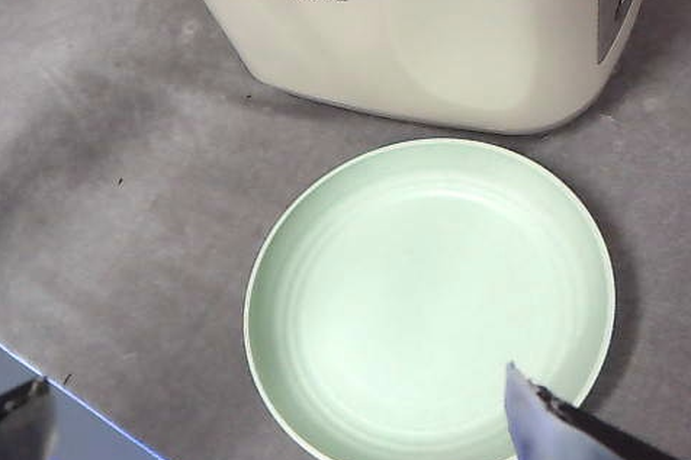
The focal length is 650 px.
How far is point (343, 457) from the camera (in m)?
0.345
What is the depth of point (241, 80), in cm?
50.6
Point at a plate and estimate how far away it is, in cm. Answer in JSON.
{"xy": [437, 261], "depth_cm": 38.3}
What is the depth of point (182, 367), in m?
0.423
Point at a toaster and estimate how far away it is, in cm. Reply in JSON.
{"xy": [492, 26], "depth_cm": 30.7}
